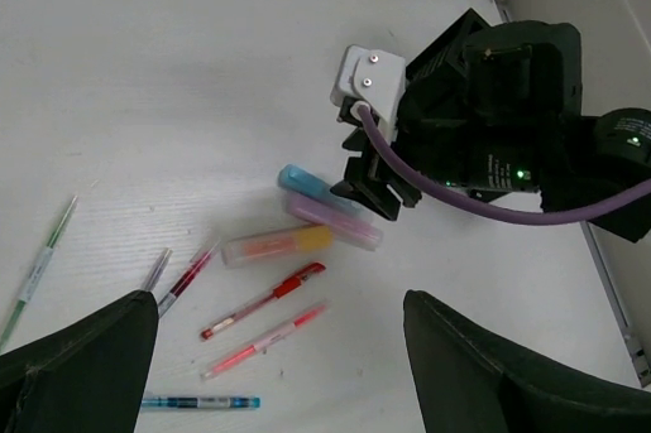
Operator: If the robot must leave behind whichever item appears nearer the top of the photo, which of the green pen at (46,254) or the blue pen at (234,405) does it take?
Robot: The blue pen.
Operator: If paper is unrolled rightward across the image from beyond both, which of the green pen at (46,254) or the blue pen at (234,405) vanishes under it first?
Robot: The green pen.
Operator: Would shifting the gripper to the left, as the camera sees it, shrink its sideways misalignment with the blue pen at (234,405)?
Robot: Yes.
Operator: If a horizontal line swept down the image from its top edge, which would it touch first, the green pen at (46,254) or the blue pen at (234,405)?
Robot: The green pen.
